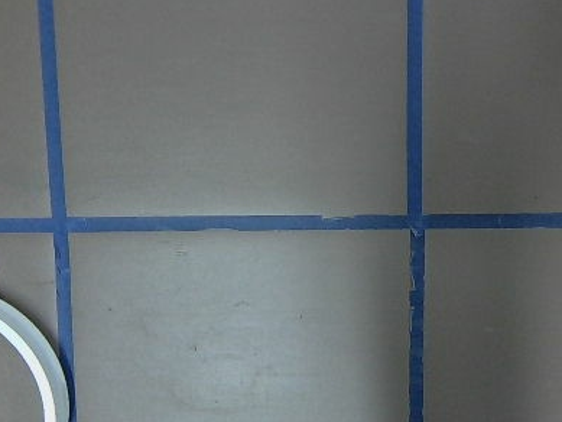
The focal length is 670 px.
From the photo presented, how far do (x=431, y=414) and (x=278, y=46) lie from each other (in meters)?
0.269

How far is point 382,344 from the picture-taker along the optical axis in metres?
0.451

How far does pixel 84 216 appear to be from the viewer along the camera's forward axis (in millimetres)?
464

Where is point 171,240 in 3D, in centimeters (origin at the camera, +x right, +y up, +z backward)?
(-7.4, -2.0, -46.0)

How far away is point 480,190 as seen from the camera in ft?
1.437

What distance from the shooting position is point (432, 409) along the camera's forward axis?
0.451m

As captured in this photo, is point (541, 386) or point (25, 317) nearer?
point (541, 386)

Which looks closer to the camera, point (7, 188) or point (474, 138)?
point (474, 138)

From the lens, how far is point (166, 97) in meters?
0.454

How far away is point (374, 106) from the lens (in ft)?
1.447

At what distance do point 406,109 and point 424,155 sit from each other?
32 millimetres

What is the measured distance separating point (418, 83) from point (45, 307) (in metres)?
0.294

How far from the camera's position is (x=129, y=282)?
46.5 cm

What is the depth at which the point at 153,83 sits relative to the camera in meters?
0.454

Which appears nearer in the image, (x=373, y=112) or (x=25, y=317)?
(x=373, y=112)

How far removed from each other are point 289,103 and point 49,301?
0.212 m

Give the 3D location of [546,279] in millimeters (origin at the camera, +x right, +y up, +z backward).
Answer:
(179, -46, -438)

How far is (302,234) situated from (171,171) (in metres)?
0.097

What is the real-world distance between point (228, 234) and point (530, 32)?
238 mm

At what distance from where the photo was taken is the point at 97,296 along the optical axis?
0.467 metres

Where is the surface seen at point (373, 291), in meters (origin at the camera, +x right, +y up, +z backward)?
(0.063, -0.054, -0.449)
